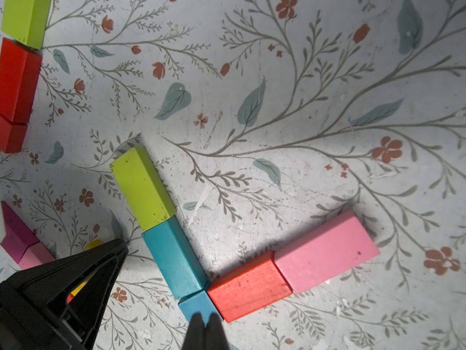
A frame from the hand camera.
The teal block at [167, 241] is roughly 3.2 centimetres across.
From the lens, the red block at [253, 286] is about 18.2 centimetres away.
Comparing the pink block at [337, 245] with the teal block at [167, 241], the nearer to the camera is the pink block.
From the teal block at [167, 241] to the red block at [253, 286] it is 7.4 centimetres.
